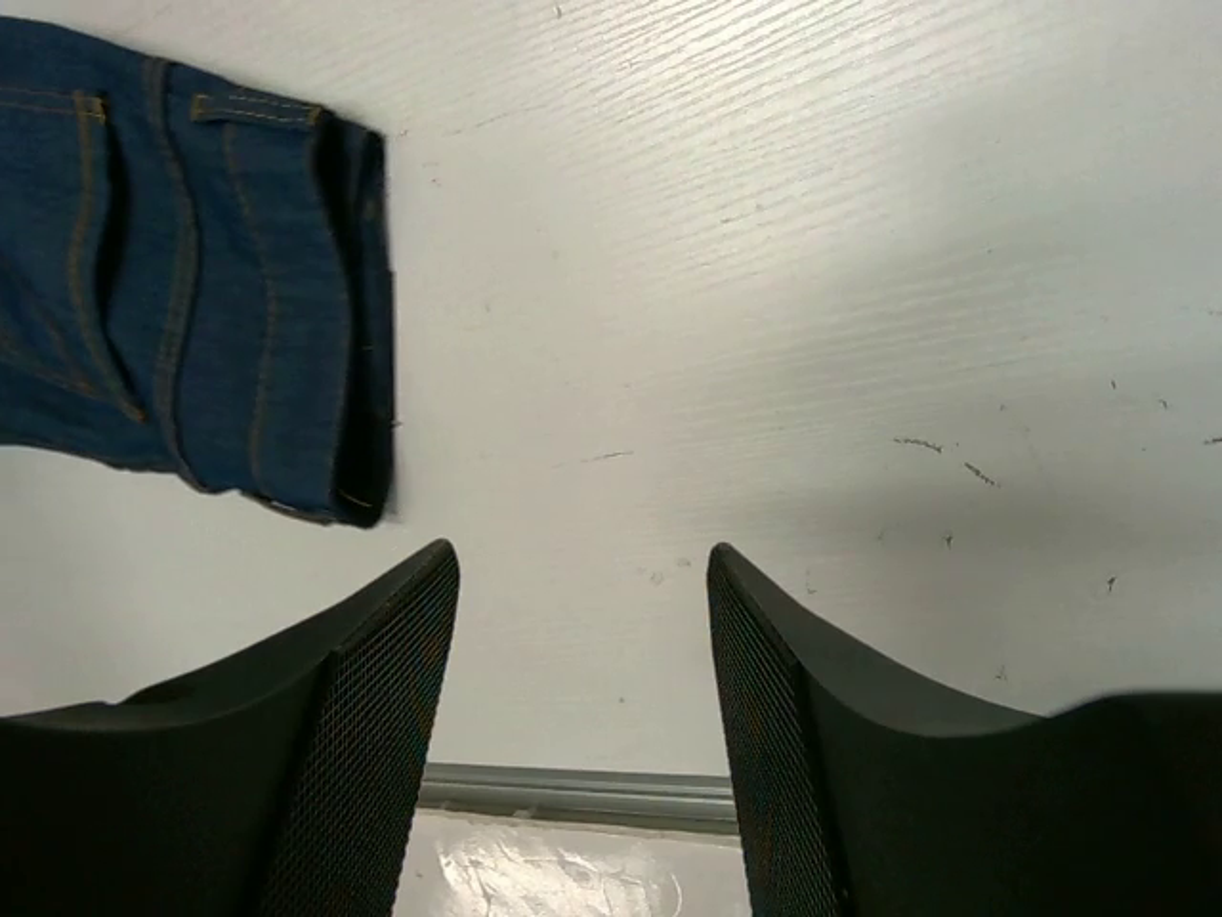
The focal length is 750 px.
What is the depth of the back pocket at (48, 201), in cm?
36.5
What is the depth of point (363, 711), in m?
0.093
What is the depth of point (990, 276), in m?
0.226
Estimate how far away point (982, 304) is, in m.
0.229
